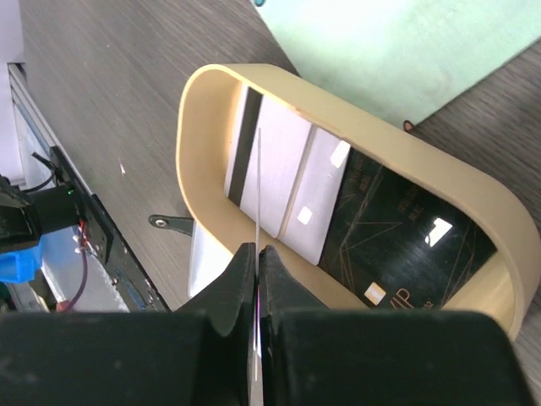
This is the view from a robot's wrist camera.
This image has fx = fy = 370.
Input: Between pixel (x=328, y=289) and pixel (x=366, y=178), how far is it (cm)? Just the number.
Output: 6.6
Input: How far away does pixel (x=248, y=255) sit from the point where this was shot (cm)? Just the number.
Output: 12.6
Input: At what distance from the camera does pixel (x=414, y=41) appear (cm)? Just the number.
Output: 15.0
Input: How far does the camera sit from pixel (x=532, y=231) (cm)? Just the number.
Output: 13.0
